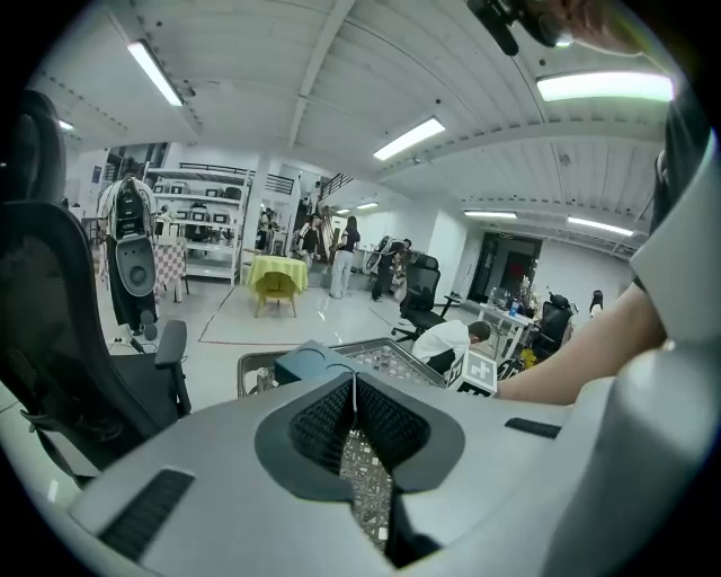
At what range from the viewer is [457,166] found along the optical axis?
2.323 m

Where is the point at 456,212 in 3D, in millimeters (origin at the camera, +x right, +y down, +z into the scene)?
(2505, -1957, 3765)

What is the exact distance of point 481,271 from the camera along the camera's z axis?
4.557m

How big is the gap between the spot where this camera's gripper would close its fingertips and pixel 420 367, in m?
0.610

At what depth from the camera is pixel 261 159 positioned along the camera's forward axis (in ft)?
8.100

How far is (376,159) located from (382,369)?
3.696 m

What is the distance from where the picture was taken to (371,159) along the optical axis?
2927mm

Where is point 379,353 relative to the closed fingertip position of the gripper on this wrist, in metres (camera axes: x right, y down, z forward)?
(0.076, 0.207, 0.553)

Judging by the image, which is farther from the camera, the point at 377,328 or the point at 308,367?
the point at 377,328

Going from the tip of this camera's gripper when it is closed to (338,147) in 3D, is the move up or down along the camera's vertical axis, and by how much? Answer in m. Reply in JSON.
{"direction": "up", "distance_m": 2.739}

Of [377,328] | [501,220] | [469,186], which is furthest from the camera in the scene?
[501,220]

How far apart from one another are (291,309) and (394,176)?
126.05 inches

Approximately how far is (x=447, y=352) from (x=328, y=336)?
1264 mm

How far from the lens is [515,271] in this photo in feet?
12.481

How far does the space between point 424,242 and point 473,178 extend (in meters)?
1.774

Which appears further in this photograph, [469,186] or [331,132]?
[469,186]

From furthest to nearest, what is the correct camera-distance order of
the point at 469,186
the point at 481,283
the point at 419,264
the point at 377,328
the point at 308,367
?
the point at 481,283
the point at 469,186
the point at 377,328
the point at 419,264
the point at 308,367

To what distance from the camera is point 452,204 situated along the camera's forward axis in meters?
3.630

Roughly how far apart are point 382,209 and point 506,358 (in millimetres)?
5030

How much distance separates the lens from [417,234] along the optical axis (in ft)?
13.254

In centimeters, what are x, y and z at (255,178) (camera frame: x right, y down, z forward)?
(-190.8, -205.1, 254.0)

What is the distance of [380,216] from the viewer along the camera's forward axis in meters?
5.204

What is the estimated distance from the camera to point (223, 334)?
1406mm

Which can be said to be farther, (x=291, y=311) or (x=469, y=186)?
(x=469, y=186)

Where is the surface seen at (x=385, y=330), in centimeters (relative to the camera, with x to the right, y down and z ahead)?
(39.6, 60.1, 239.3)

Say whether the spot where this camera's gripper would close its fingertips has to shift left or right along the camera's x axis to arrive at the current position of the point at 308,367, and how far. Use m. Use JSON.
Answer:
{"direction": "left", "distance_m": 0.134}

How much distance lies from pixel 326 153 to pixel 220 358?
151.55 inches
